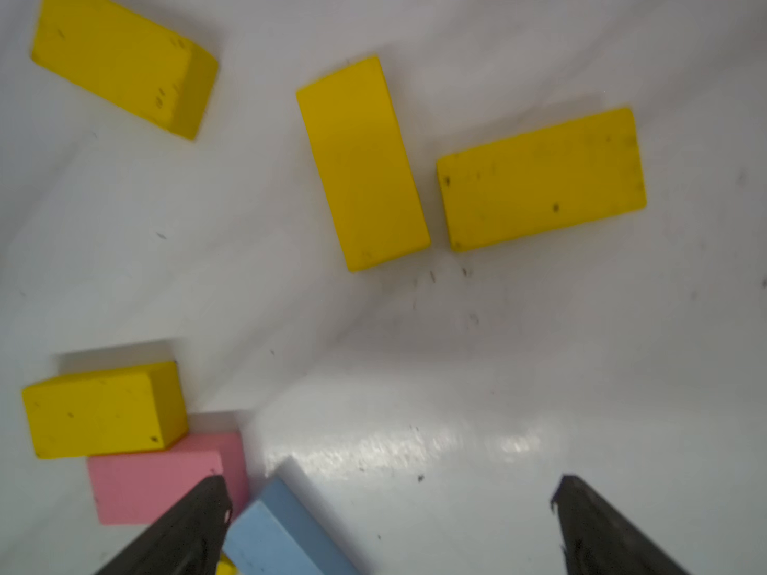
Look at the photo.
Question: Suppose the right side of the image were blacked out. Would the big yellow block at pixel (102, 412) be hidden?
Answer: No

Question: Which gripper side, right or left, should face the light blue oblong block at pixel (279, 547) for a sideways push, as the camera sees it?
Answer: Left

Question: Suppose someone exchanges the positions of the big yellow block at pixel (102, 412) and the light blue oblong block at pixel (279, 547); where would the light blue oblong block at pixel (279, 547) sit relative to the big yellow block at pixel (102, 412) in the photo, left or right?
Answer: Left

